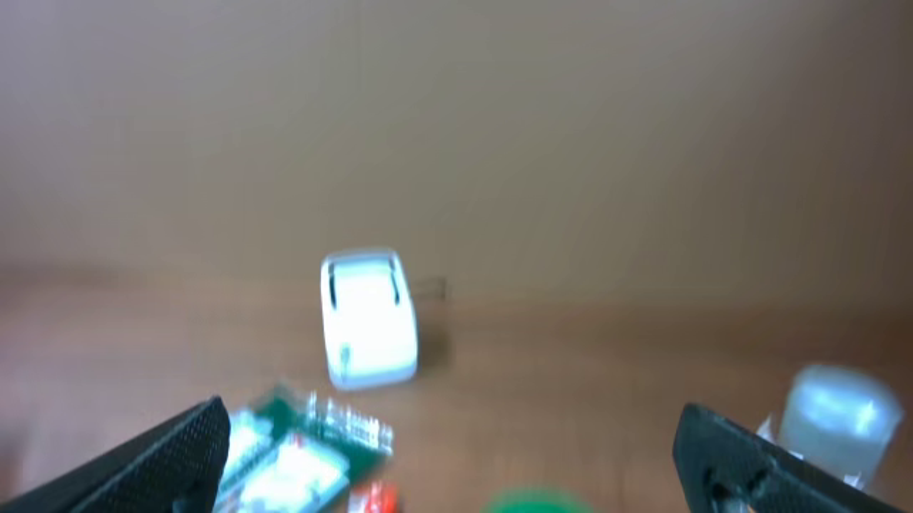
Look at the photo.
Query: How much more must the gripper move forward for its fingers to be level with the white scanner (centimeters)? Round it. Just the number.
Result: 32
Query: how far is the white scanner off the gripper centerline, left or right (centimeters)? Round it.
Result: 8 to the left
